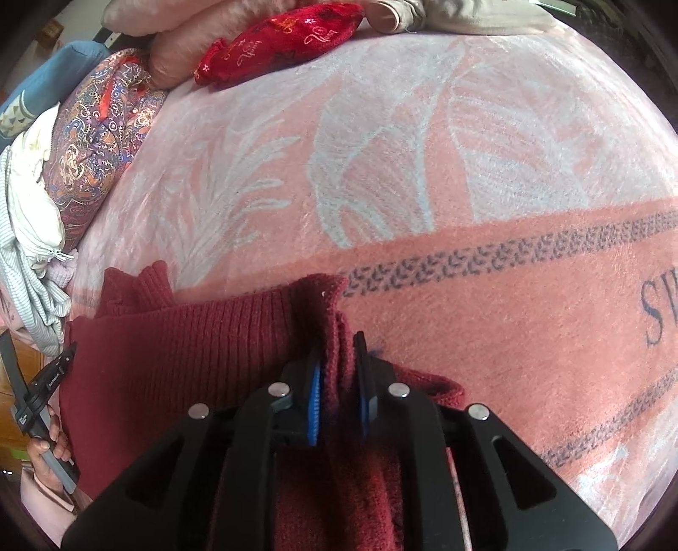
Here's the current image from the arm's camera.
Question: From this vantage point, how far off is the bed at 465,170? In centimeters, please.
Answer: It's about 12.6 cm away.

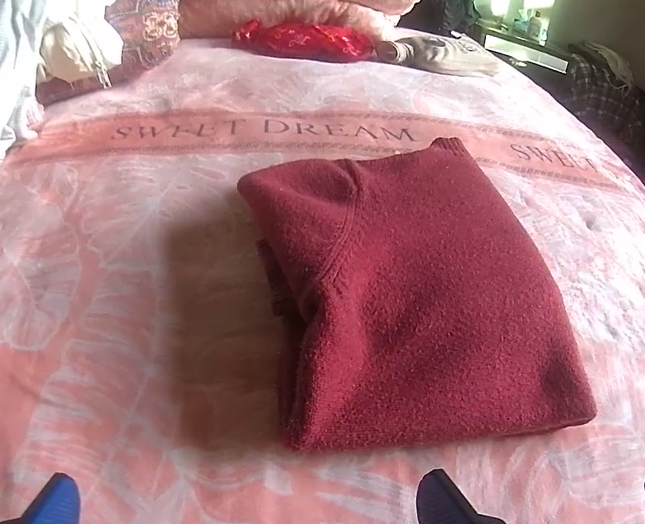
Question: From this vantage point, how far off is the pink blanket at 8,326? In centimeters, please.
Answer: It's about 28.4 cm away.

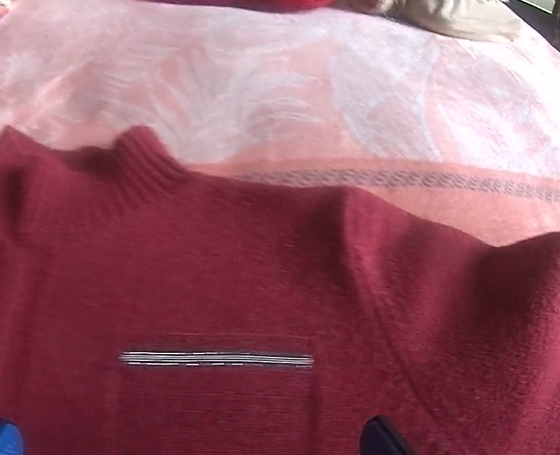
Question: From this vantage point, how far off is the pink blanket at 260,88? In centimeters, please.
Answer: It's about 32.4 cm away.

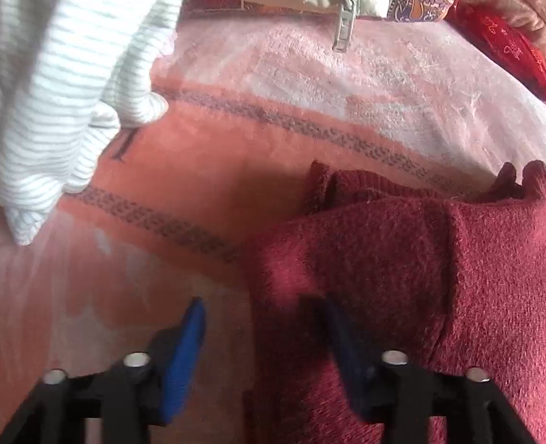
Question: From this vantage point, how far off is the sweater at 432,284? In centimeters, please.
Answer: It's about 11.5 cm away.

